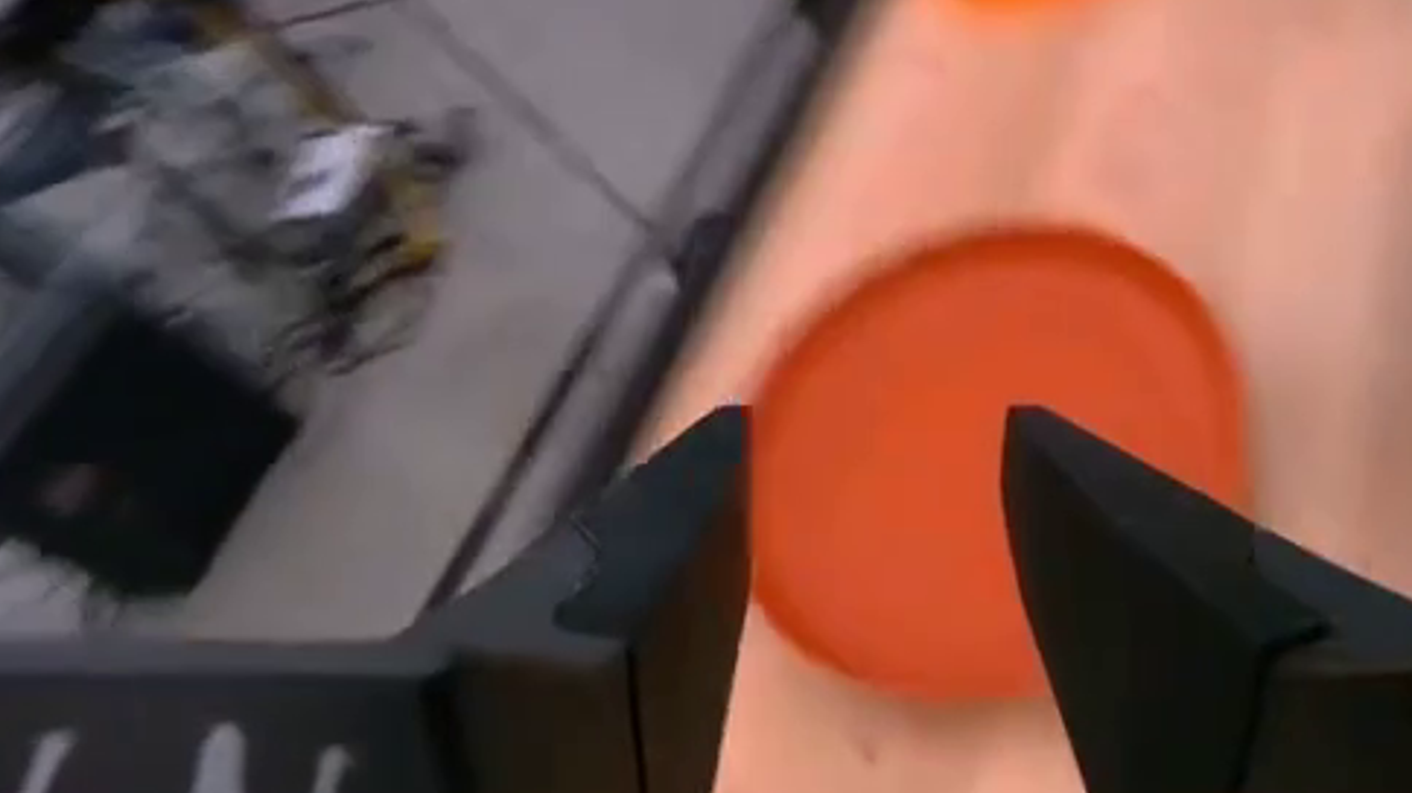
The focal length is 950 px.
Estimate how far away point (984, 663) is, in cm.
31.1
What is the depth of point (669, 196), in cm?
244.7
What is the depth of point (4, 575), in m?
2.370
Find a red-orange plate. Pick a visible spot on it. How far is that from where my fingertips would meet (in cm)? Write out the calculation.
Where the fingertips would meet: pixel (882, 464), depth ~ 11.0 cm
Red-orange plate: pixel (1031, 316), depth ~ 40.0 cm
Forward = object depth - fingertip depth = 40.0 - 11.0 = 29.0 cm
Right of the fingertips ~ 9.0 cm
Down from the fingertips ~ -1.2 cm
Total distance = sqrt(forward**2 + right**2 + down**2) = sqrt(29.0**2 + 9.0**2 + (-1.2)**2) = 30.4 cm
